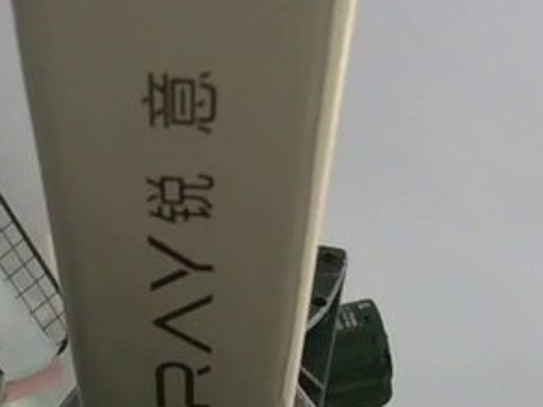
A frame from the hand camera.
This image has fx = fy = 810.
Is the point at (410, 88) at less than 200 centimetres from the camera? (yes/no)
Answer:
Yes.
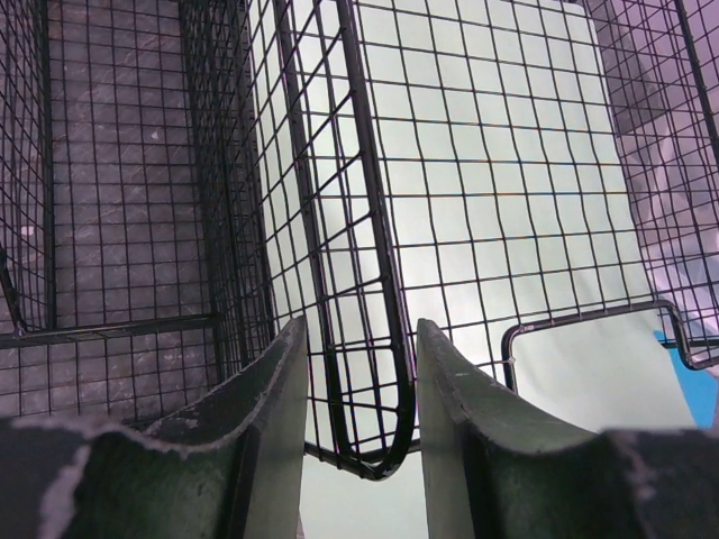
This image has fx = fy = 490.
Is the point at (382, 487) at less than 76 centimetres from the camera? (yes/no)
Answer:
Yes.
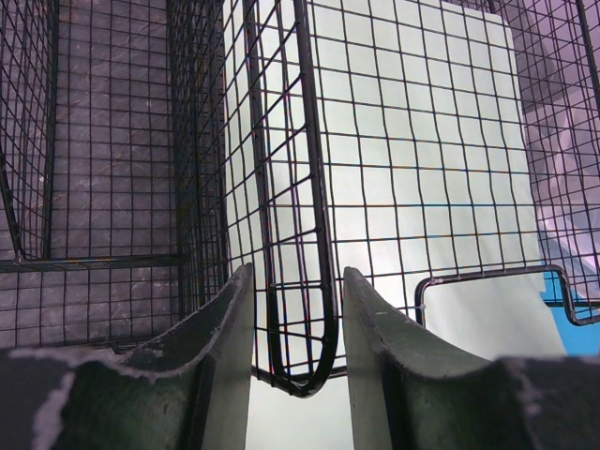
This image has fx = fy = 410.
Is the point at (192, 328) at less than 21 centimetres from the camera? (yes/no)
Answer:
Yes.
